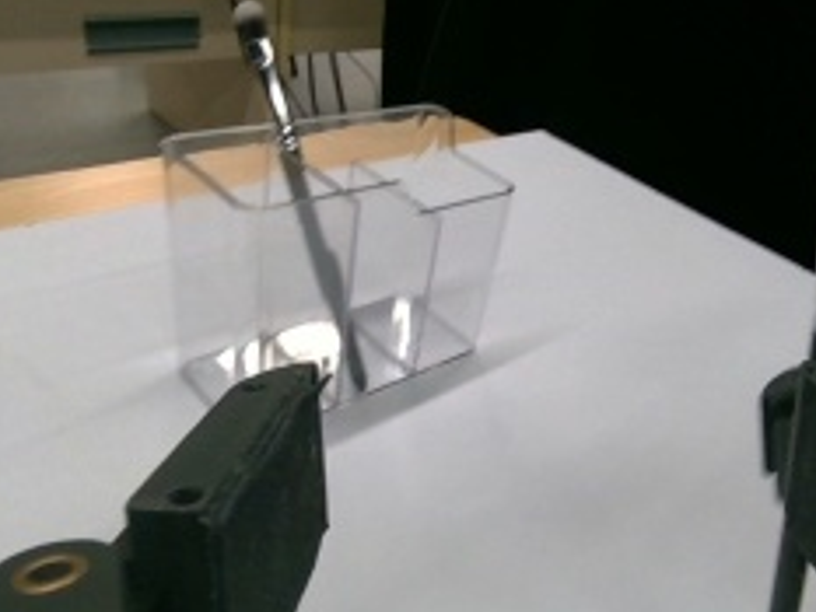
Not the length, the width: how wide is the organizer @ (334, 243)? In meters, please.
Just about 0.13 meters.
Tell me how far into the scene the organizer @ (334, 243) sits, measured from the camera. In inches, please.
Looks like 10 inches.
